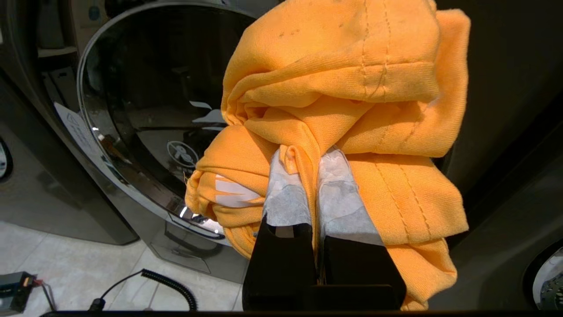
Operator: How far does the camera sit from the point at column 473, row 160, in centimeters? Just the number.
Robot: 33
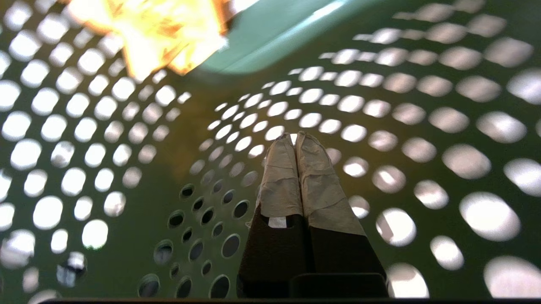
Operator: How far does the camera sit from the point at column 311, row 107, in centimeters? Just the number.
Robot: 22
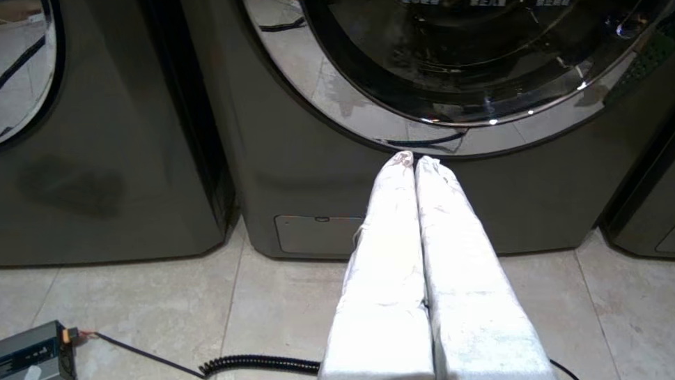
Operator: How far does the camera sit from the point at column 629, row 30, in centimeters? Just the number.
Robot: 51
